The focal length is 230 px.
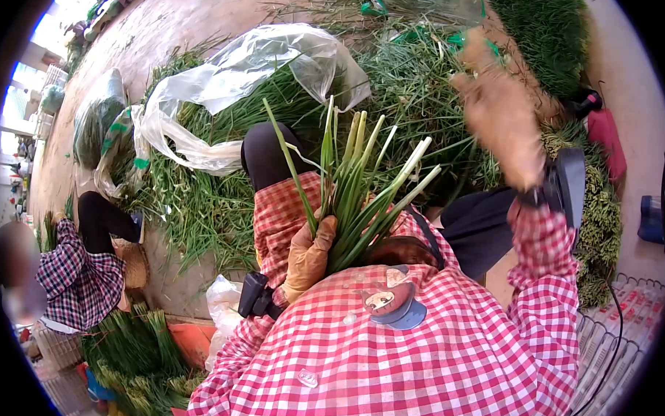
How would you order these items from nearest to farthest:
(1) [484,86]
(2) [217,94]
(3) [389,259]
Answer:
1. (1) [484,86]
2. (3) [389,259]
3. (2) [217,94]

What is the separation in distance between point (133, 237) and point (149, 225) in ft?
0.511

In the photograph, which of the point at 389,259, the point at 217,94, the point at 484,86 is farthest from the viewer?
the point at 217,94

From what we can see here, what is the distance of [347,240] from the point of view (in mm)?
298

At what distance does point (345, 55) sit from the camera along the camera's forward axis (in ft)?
1.643

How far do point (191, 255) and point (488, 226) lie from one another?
1027 mm

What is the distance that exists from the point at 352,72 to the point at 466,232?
0.488 meters

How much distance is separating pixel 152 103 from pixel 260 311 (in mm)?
533

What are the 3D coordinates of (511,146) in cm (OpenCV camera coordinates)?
(15.6, -5.3, 14.6)

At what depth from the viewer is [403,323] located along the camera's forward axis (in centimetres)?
19.1

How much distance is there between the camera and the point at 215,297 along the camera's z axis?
0.704 metres

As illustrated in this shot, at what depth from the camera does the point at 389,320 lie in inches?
7.55

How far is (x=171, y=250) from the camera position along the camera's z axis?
2.733ft

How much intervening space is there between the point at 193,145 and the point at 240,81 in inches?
8.90

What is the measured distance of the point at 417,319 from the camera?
0.194 meters

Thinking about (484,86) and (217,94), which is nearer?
(484,86)

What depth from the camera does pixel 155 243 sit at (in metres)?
0.853

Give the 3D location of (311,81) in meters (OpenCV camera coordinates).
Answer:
(-0.059, -0.340, 0.544)

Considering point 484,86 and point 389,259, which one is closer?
point 484,86

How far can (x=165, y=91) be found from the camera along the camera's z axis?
0.390m

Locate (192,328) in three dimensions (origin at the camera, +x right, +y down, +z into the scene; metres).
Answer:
(-0.655, 0.569, 0.801)

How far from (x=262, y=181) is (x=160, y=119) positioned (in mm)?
406

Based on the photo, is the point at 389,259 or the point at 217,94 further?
the point at 217,94
